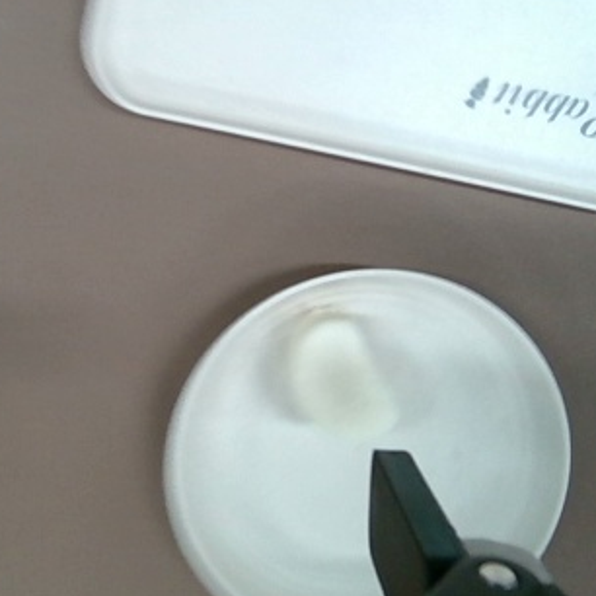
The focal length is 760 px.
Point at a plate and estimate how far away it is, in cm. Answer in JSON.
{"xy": [269, 491], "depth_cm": 39.3}
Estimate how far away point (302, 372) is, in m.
0.351
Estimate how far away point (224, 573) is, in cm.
38.9
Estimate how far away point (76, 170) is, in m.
0.377
